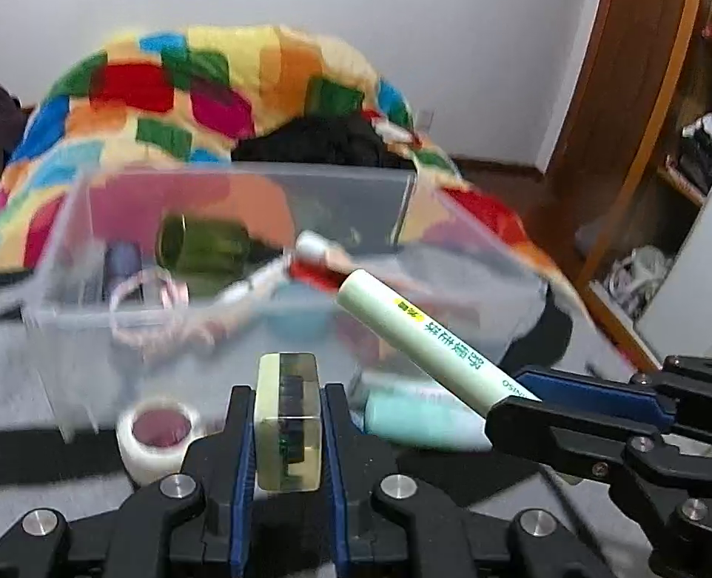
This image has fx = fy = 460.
- Point column 163, row 99 or point column 323, row 354, farther from camera?
- Point column 163, row 99 is farther.
- Tell me the distance from the camera to point column 416, row 503. Use millimetres.
- Roughly 75 millimeters.
- How far are point column 477, row 280 and point column 416, row 503 from each other, in millimetres?
- My estimate is 237 millimeters.
- Which one's further back, point column 441, row 109 or point column 353, row 377?
- That's point column 441, row 109.
- Say the depth of point column 477, row 280. Use millimetres.
- 297 millimeters from the camera.
- Tell me how far it is between point column 106, row 507 and point column 323, row 354. Use millimetres.
- Looks like 120 millimeters.
- How much distance separates the camera from point column 106, row 507, in millimetres?
- Its depth is about 155 millimeters.
- How far is point column 441, row 109 from point column 353, row 377, in millimetres?
- Approximately 2111 millimeters.
